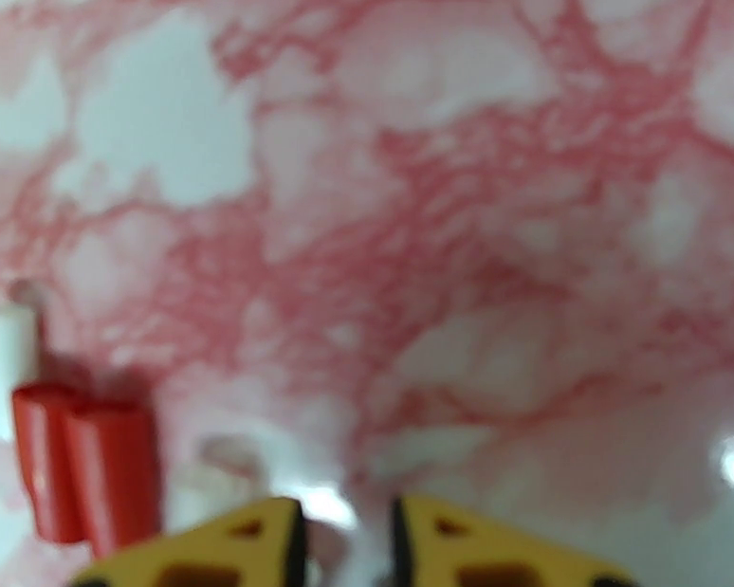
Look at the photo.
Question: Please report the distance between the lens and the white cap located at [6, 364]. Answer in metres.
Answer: 0.128 metres.

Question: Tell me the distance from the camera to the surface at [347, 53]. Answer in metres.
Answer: 0.104 metres.

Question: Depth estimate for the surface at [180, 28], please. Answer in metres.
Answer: 0.116 metres.

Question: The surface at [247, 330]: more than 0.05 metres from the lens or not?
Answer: Yes.

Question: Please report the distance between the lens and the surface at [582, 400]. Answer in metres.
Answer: 0.097 metres.

